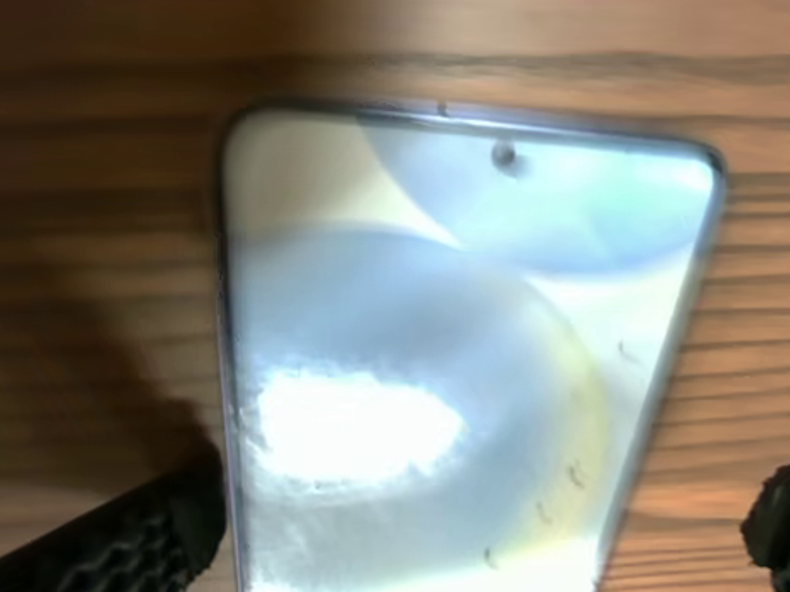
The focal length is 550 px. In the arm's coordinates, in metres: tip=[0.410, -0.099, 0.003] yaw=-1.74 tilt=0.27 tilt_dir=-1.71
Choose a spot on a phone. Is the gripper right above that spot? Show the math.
Phone: pixel (465, 243)
Going straight down, the gripper lands at: (442, 453)
Error right in the image: about 0.004 m
Error up in the image: about 0.042 m
Image right, in the arm's axes = (cos(yaw), sin(yaw)) = (cos(-1.74), sin(-1.74)) = (-0.168, -0.986)
Image up, in the arm's axes = (-sin(yaw), cos(yaw)) = (0.986, -0.168)
Move = error right * image right + error up * image up = 0.004 * (-0.168, -0.986) + 0.042 * (0.986, -0.168) = (0.041, -0.011) m
New position = tip + move = (0.410, -0.099) + (0.041, -0.011) = (0.451, -0.110) m
Distance to move = sqrt(0.041^2 + (-0.011)^2) = 0.042 m
Lined up (within 0.02 m)? 0.042 >= 0.02, so no
